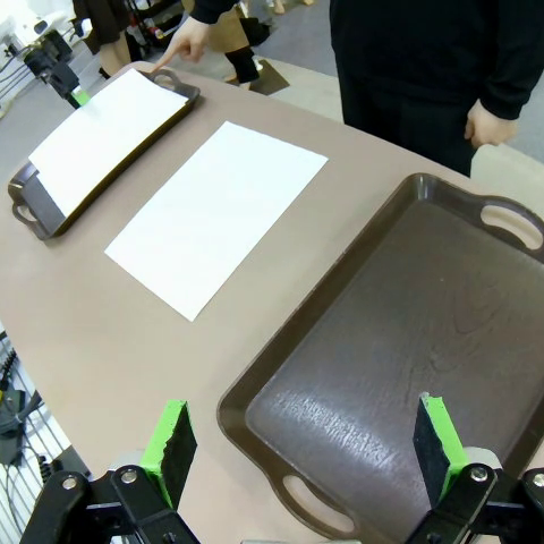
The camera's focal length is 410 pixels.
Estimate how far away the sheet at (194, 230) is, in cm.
64.2
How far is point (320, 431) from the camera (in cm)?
40.9
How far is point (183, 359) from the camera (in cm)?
50.8
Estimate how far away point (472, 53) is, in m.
0.51
